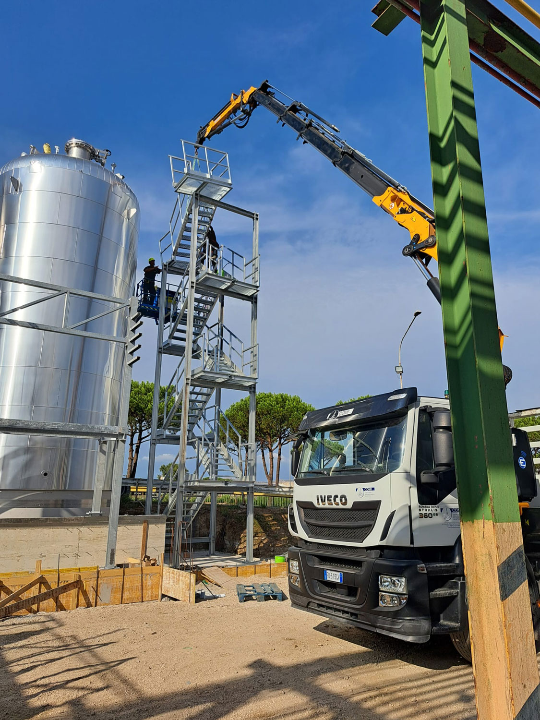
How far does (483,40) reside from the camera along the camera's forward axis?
505 cm

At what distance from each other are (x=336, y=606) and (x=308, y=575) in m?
0.66

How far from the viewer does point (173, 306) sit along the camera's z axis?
21.3 metres

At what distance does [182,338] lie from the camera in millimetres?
20859

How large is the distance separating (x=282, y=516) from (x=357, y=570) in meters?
20.6

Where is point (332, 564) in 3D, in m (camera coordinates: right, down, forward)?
(0.81, 2.63, 6.61)

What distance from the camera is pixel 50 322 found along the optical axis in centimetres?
1579

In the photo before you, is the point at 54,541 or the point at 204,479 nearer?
the point at 54,541

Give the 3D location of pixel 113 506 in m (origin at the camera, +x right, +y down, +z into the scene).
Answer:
(-3.46, 3.24, 11.34)

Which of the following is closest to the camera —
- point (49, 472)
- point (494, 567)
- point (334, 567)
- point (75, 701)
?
point (494, 567)

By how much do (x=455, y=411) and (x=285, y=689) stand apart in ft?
12.3

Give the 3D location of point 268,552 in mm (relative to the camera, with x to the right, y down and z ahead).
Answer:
(-67, 8884, 23719)

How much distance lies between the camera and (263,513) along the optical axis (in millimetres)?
25875

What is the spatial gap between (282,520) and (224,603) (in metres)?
16.0

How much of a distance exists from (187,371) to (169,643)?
36.7 feet

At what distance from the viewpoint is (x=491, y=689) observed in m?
3.18

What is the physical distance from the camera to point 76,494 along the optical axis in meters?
15.6

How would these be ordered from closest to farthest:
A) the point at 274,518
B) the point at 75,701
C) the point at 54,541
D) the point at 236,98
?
the point at 75,701, the point at 54,541, the point at 236,98, the point at 274,518

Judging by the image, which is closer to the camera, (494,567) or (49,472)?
(494,567)

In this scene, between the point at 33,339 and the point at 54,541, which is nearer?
the point at 54,541

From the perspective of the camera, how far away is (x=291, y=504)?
26.7ft

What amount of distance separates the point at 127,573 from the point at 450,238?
8886 millimetres

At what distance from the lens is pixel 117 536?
13141mm
